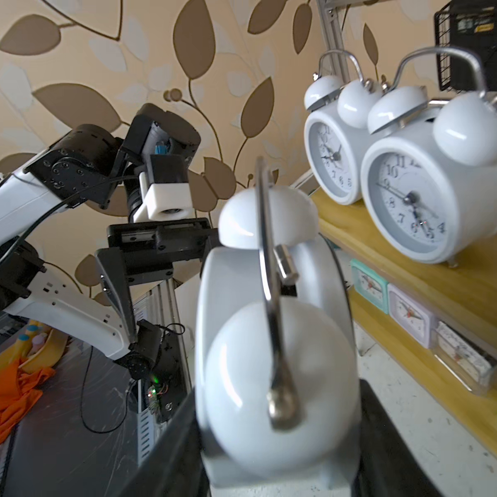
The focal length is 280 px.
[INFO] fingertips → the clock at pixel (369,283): 294 mm
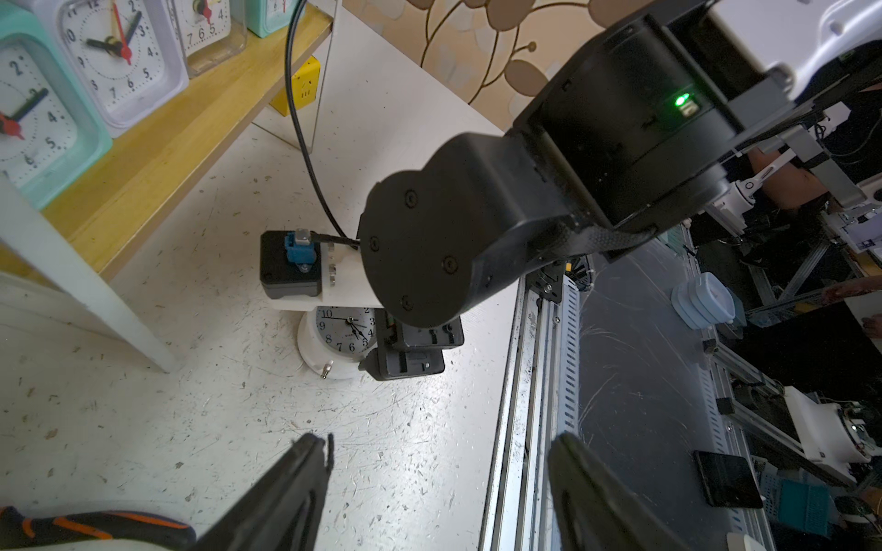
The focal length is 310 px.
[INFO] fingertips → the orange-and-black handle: 264 mm
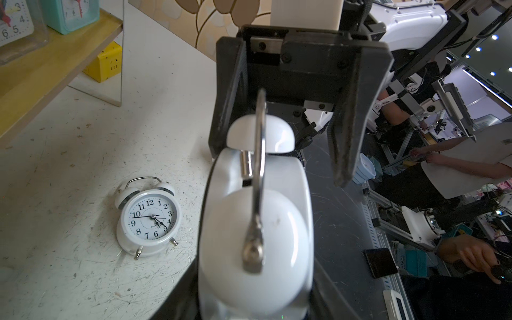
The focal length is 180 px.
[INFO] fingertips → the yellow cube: 448 mm
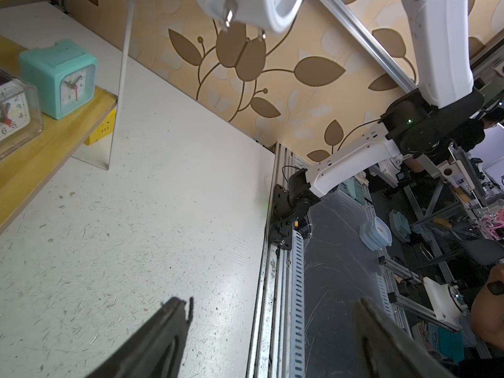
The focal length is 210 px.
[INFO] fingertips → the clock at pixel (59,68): 286 mm
